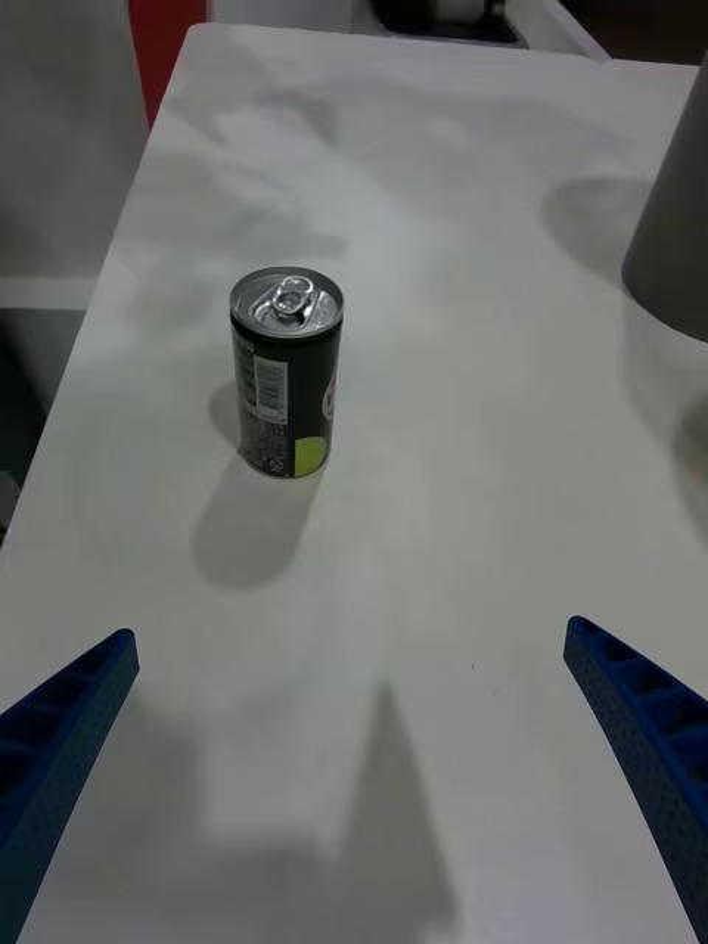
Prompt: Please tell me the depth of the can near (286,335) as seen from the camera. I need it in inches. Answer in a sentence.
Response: Seen from the camera, the can near (286,335) lies at a depth of 9.8 in.

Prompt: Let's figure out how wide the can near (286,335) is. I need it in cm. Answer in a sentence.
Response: The can near (286,335) is roughly 4.7 cm across.

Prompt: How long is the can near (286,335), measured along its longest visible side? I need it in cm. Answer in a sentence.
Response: Taking its longest dimension, the can near (286,335) measures about 10.9 cm.

